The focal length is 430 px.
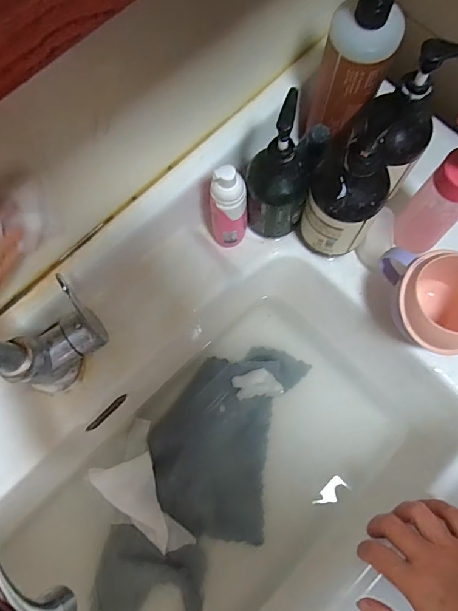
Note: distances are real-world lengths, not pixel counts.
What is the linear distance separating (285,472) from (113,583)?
243mm

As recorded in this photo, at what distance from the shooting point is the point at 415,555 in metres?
0.377

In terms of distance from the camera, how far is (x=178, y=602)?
50.7cm

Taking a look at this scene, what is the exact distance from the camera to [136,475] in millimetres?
518

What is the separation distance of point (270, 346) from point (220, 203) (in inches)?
9.41

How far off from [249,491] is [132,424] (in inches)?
6.73

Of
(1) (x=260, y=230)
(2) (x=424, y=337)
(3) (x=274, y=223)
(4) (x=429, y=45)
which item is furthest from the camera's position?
(1) (x=260, y=230)

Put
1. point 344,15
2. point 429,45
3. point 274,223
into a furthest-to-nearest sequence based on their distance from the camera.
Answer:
point 274,223, point 344,15, point 429,45

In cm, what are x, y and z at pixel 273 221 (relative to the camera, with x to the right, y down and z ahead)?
(4.7, -9.0, 45.9)

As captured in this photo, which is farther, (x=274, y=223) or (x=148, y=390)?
(x=148, y=390)

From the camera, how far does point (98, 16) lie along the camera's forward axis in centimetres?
13.4

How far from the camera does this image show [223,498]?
53.0 cm

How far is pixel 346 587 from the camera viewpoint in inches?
17.68

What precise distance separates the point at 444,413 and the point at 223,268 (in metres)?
0.296

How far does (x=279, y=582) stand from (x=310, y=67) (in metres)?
0.600

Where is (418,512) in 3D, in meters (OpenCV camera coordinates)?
(0.174, 0.190, 0.394)

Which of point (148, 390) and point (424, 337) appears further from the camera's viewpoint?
point (148, 390)

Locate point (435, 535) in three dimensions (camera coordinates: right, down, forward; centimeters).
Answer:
(18.3, 20.4, 37.9)

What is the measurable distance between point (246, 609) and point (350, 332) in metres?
0.351

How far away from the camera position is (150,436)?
53.7 centimetres

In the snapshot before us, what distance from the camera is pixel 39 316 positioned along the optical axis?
42.3cm

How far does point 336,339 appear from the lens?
554mm

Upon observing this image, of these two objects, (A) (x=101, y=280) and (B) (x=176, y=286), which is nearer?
(A) (x=101, y=280)
